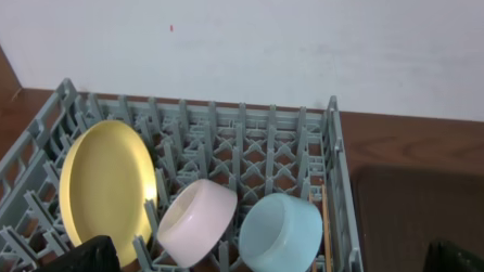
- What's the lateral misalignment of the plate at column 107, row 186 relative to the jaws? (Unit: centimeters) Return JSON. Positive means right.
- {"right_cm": -20.7}
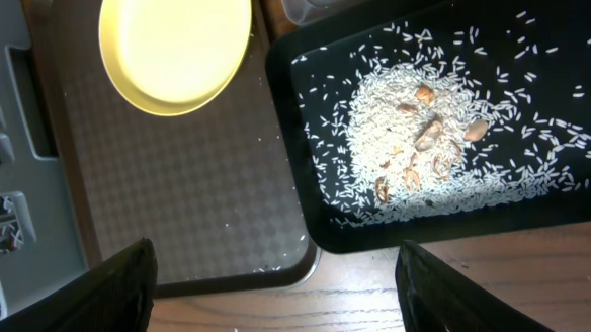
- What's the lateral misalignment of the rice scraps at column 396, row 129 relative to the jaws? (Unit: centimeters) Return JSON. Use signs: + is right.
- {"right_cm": 10.3}
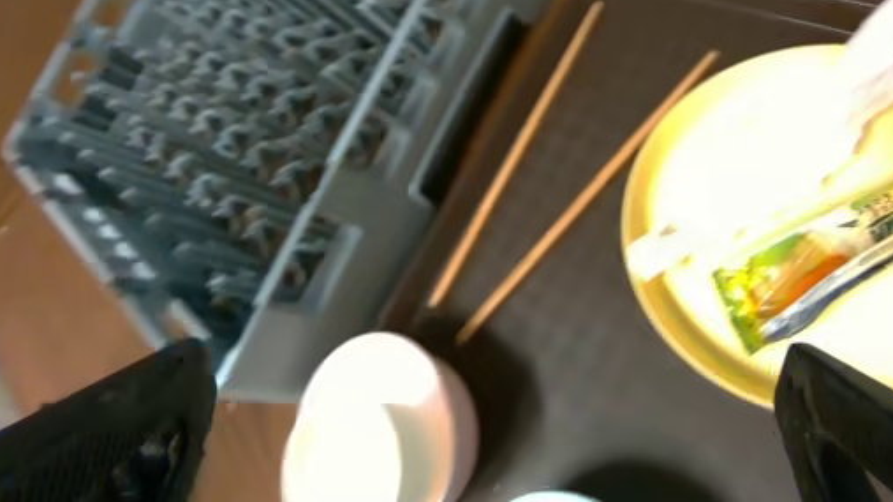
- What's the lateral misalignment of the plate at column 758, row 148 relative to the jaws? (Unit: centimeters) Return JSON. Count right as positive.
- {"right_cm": 13.9}
